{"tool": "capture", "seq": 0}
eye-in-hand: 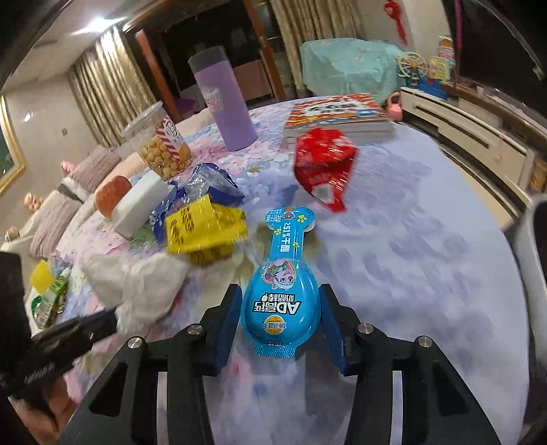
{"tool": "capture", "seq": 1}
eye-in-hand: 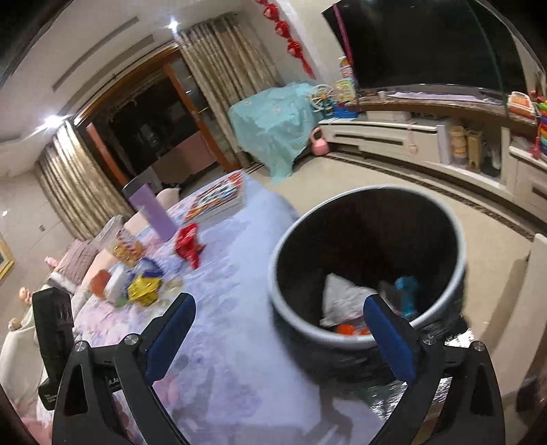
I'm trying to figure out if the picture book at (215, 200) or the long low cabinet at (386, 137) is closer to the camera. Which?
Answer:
picture book
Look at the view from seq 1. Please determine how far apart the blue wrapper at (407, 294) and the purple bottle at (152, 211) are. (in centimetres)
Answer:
58.4
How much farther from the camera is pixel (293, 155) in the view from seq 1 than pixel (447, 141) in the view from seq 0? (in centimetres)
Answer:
81.9
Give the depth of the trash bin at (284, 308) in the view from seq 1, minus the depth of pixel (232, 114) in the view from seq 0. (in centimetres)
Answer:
-13.4
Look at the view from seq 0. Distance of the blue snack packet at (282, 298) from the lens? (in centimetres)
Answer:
10.5
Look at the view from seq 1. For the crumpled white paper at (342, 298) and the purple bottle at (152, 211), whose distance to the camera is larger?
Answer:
purple bottle
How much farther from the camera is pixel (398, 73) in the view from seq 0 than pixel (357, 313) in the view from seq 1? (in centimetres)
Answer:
84.7
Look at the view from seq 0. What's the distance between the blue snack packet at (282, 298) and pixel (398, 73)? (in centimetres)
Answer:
191.3
